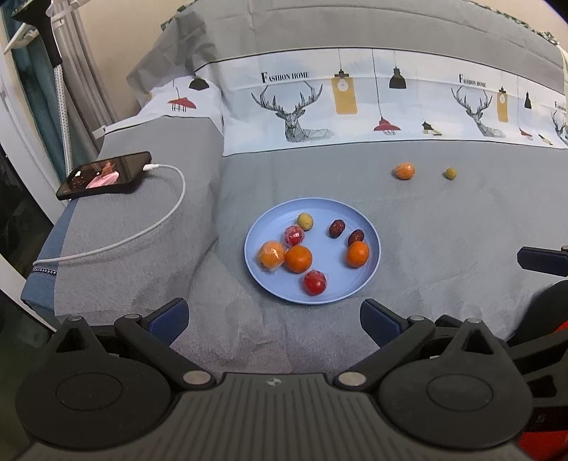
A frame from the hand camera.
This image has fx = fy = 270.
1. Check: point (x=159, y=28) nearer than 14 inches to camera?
No
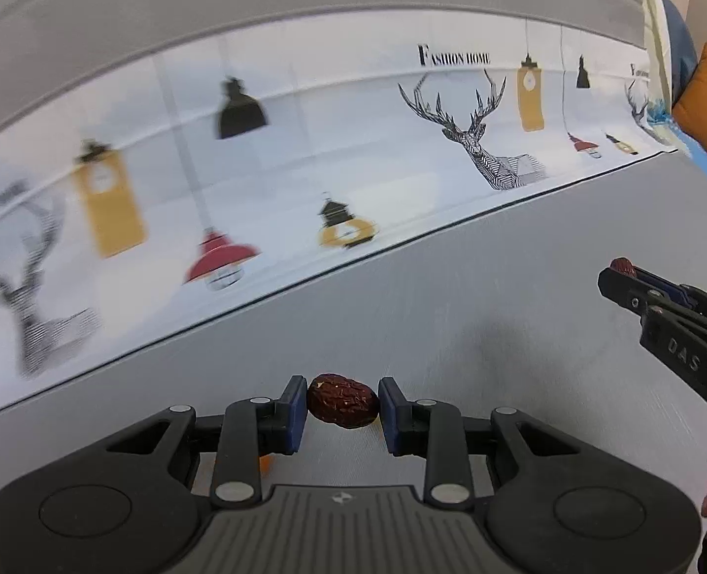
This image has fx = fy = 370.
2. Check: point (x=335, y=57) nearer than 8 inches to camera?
No
